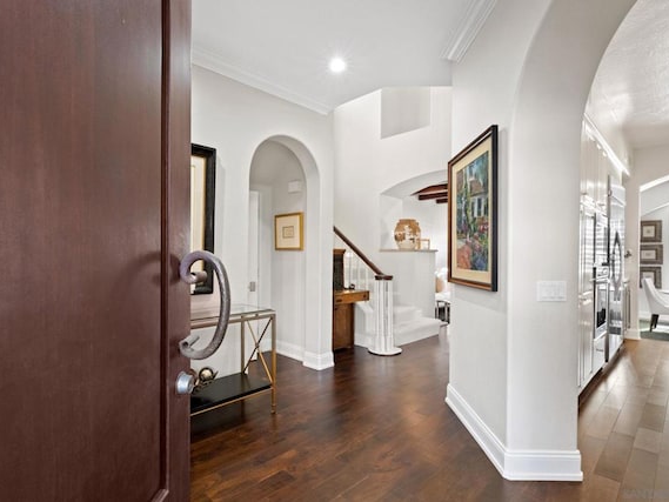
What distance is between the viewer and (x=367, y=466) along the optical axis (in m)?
2.15

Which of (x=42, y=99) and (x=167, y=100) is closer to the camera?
(x=42, y=99)

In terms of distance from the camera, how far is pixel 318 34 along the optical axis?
2.67m

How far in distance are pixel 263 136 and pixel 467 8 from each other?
1.89 m

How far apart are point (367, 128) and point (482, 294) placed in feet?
13.7

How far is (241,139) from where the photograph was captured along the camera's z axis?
10.6ft

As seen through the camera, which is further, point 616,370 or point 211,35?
point 616,370

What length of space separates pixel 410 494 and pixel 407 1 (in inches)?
111

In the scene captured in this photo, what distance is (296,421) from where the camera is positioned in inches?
106

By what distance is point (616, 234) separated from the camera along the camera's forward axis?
14.4 ft

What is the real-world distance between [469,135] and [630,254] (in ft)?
14.7

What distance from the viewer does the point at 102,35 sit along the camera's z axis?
0.53m

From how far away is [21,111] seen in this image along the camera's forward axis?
1.35 ft

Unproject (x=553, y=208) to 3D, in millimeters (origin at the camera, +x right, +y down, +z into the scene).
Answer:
(1229, -238, 2078)

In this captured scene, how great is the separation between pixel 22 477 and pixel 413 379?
352 centimetres

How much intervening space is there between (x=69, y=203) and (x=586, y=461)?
289cm

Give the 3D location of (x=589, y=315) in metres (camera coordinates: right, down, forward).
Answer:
(2.34, 0.59, 3.38)

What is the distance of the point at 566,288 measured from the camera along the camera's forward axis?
2.08 metres

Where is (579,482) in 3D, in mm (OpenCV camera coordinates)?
(1333, 1263, 2015)

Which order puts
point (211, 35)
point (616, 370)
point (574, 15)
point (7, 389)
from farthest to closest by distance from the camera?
point (616, 370) > point (211, 35) > point (574, 15) > point (7, 389)

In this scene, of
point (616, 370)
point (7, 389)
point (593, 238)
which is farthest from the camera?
point (616, 370)

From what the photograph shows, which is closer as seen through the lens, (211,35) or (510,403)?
(510,403)

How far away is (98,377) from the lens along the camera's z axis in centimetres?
53
